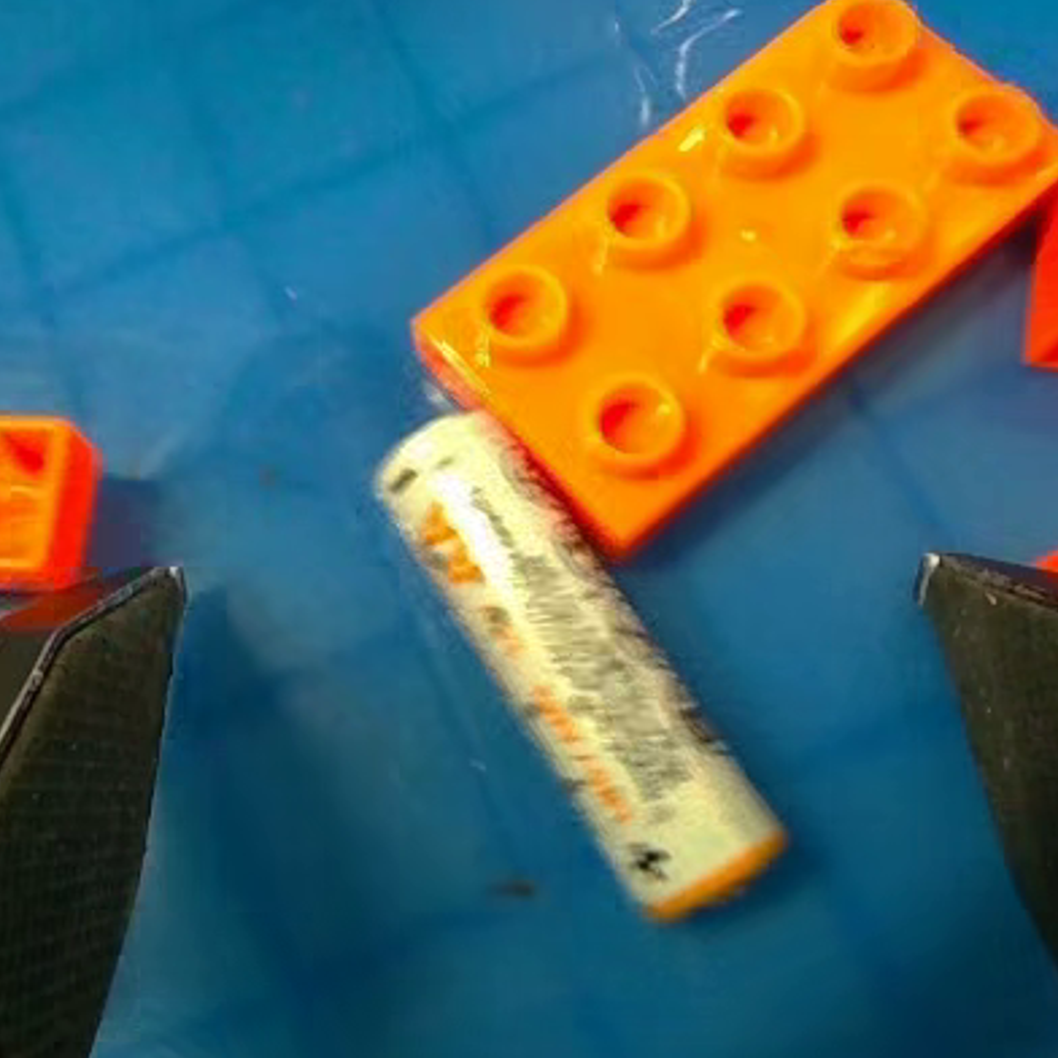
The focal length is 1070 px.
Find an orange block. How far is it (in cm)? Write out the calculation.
Location: (751, 255)
Edge pixels: (650, 136), (843, 364)
Size in pixels = sqrt((843 - 650)^2 + (364 - 136)^2) = 299 px
True size ≈ 3.2 cm
Depth = focal length * true size / size in pixels = 1070 * 3.2 / 299 = 11.5 cm
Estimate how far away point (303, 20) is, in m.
0.135
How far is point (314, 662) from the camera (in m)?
0.108
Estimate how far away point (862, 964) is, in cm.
9.4
